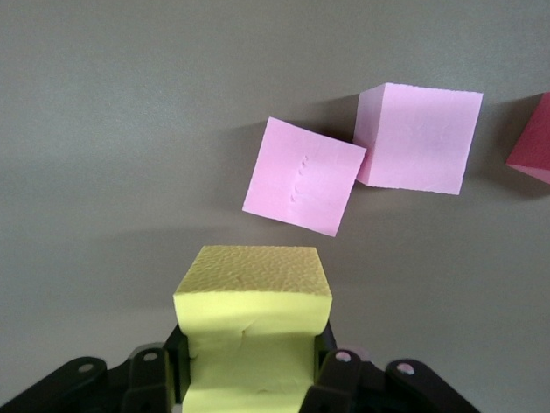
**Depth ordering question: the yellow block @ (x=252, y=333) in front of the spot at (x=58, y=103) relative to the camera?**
Yep

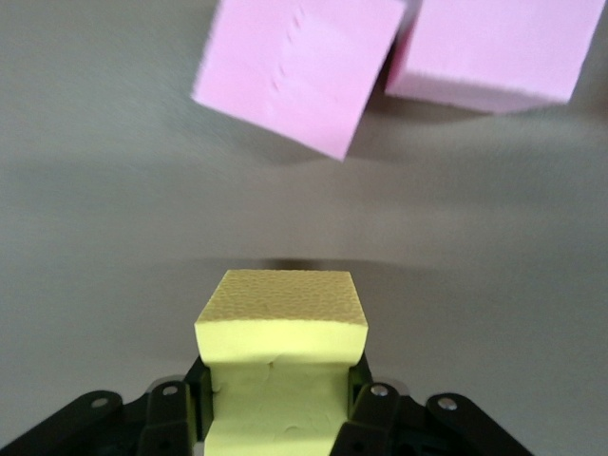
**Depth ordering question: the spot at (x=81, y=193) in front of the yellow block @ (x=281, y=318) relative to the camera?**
Nope

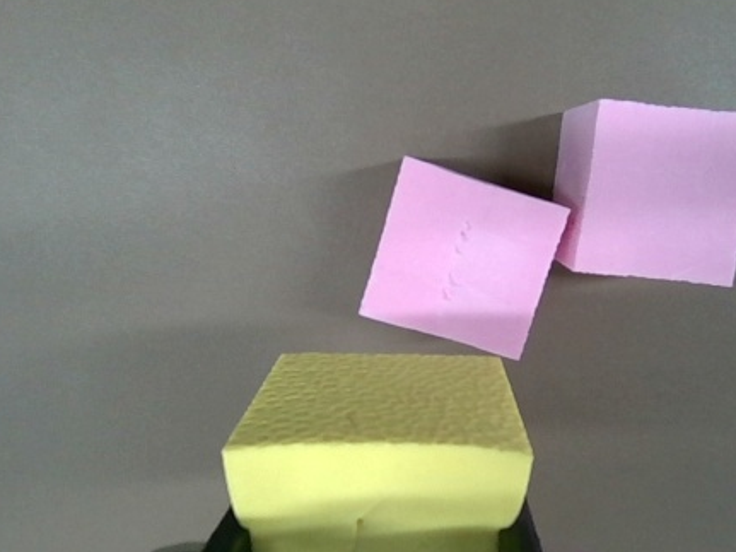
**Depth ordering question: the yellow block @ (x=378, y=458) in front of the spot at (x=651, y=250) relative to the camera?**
Yep

